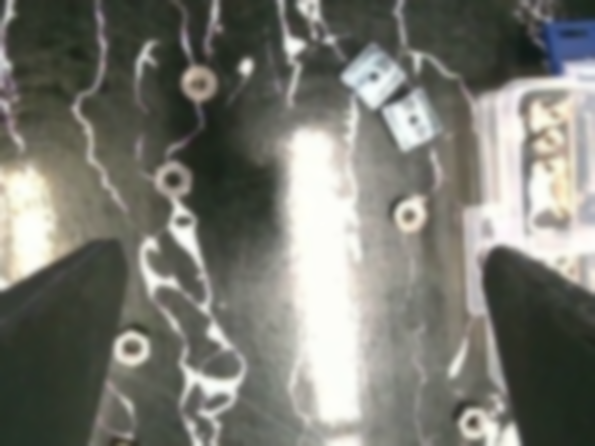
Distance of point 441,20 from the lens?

0.288 m

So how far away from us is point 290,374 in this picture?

0.300 m

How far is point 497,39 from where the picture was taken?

0.293 m

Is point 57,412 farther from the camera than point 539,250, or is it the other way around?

Point 539,250

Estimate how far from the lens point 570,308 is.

0.107 m

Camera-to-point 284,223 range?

0.290 m

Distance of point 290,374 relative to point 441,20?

0.160 m

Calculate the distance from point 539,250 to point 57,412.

0.216 m

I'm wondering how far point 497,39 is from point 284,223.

0.119 m

